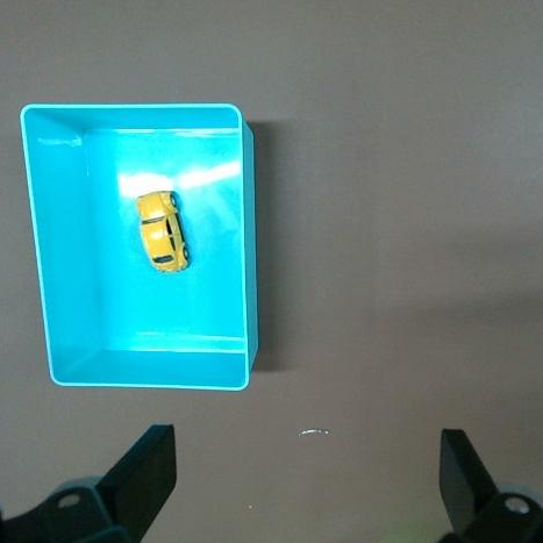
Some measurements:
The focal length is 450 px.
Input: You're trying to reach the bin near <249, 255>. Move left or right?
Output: Confirmed: left.
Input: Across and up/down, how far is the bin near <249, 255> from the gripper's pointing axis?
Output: The gripper should go 9.7cm left and 6.3cm up.
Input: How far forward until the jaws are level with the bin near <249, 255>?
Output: About 39.1cm.
